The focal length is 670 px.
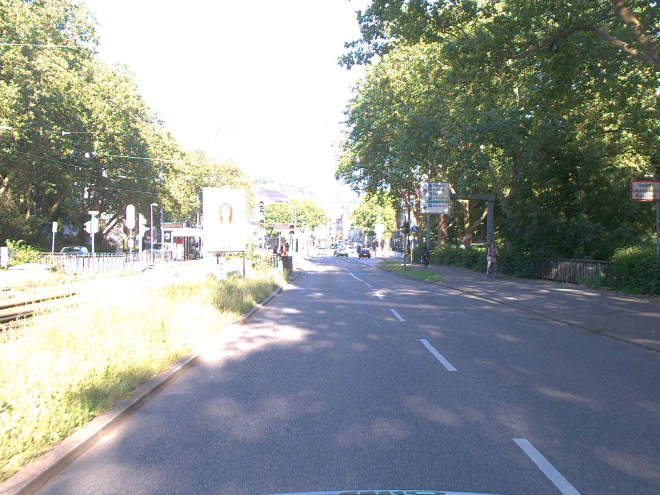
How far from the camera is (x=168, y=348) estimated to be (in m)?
9.04

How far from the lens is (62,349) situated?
835 centimetres

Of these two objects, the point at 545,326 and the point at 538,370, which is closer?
the point at 538,370

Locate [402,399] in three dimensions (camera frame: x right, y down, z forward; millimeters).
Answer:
(747, 1495, 6855)

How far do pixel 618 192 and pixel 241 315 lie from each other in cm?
2469

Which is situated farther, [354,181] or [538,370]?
[354,181]

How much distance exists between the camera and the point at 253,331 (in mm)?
12529

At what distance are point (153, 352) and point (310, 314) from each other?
24.4 feet

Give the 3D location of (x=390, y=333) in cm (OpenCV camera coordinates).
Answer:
(111, 149, 1213)

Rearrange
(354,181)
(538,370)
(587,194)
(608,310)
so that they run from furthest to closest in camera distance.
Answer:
(354,181) > (587,194) > (608,310) > (538,370)

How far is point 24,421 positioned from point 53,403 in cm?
68

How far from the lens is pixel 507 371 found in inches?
331

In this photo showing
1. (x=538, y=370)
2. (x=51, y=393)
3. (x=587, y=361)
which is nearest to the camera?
(x=51, y=393)

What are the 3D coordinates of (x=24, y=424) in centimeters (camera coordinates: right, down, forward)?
(-237, 131, 527)

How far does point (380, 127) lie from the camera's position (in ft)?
155

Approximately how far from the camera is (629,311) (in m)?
16.1

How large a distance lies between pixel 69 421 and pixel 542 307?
14.4 metres

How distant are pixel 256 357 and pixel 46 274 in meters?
20.5

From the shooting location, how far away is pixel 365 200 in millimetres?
75617

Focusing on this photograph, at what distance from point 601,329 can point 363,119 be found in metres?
37.3

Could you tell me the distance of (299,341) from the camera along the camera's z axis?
434 inches

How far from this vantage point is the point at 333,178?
65327 mm

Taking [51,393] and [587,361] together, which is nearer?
[51,393]
